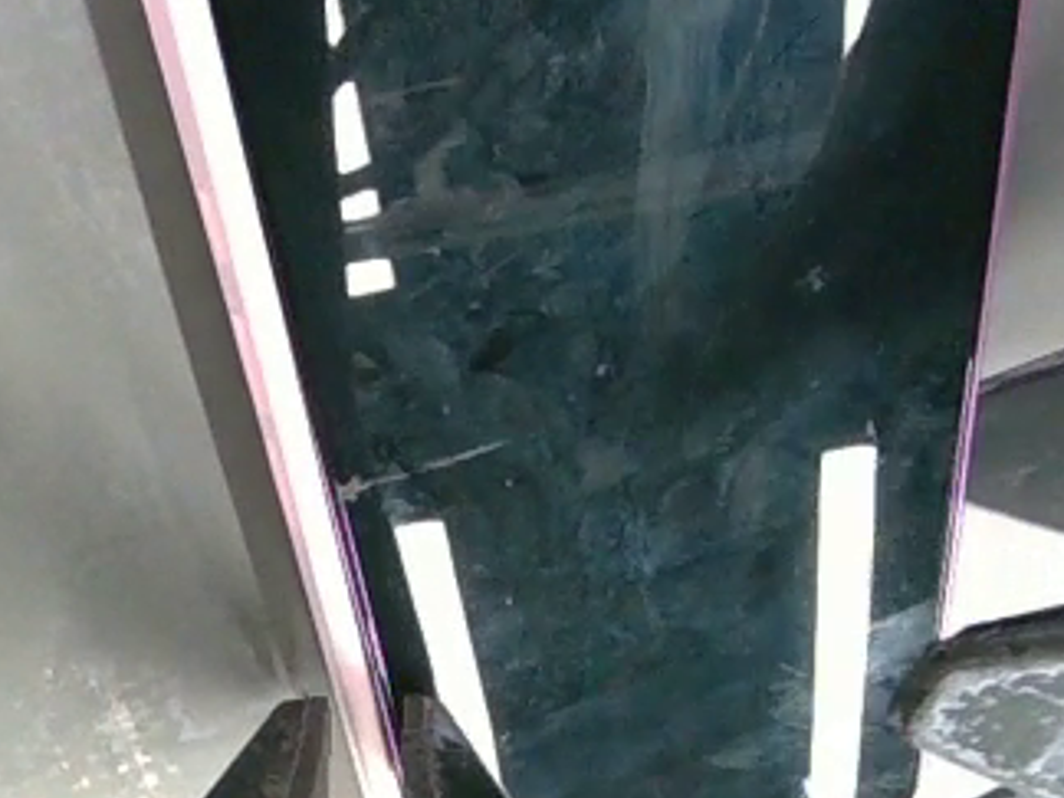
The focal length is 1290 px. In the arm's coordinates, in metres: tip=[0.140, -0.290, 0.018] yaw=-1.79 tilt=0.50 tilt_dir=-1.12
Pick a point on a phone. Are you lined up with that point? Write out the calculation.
Phone: at (622, 70)
Going straight down, the gripper lands at: (360, 732)
Error right in the picture ~ 0.023 m
Error up in the picture ~ 0.073 m
Picture right, in the arm's axes = (cos(yaw), sin(yaw)) = (cos(-1.79), sin(-1.79)) = (-0.217, -0.976)
Picture up, in the arm's axes = (-sin(yaw), cos(yaw)) = (0.976, -0.217)
Move = error right * picture right + error up * picture up = 0.023 * (-0.217, -0.976) + 0.073 * (0.976, -0.217) = (0.066, -0.038) m
New position = tip + move = (0.140, -0.290) + (0.066, -0.038) = (0.206, -0.328) m
Distance to move = sqrt(0.066**2 + (-0.038)**2) = 0.076 m
Lined up (within 0.02 m)? 0.076 >= 0.02, so no
